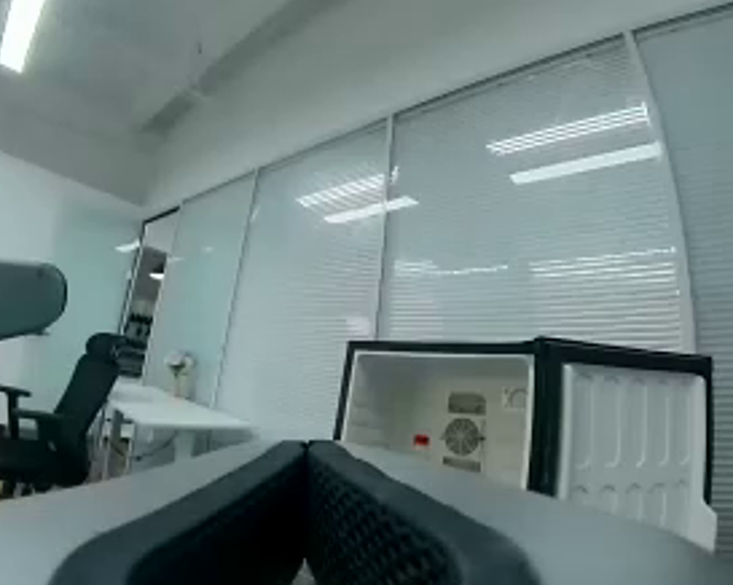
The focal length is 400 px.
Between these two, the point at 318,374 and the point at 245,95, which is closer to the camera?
the point at 318,374

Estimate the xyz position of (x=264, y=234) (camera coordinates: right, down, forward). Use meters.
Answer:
(-0.611, -0.344, 2.360)

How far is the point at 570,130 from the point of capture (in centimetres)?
134.3

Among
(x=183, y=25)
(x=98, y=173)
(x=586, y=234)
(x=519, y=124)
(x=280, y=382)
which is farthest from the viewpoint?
(x=98, y=173)

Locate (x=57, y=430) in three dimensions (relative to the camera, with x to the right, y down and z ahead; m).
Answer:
(-1.641, 0.812, 1.806)

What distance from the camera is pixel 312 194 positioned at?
2.165 meters

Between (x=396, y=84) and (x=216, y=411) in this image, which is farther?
(x=216, y=411)

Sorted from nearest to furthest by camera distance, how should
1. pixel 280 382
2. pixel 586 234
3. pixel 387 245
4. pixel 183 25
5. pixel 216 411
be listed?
pixel 586 234, pixel 387 245, pixel 280 382, pixel 216 411, pixel 183 25

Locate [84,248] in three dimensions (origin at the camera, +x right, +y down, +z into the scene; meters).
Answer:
(-2.755, -0.378, 3.383)

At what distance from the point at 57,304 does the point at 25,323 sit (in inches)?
0.57

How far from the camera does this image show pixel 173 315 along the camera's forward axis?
2855 millimetres

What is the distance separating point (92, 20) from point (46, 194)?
5.717 ft

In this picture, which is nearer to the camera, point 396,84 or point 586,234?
point 586,234

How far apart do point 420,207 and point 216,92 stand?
273.6cm

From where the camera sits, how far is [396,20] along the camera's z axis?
1.999m

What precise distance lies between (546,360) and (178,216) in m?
3.292

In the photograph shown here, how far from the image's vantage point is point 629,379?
675mm

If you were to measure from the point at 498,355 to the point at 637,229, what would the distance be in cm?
80.6

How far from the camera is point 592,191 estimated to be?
4.172 ft

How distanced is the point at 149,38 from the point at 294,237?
220.2 cm

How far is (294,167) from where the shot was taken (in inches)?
91.54

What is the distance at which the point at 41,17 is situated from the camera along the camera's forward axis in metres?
2.138

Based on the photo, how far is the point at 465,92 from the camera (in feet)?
5.422
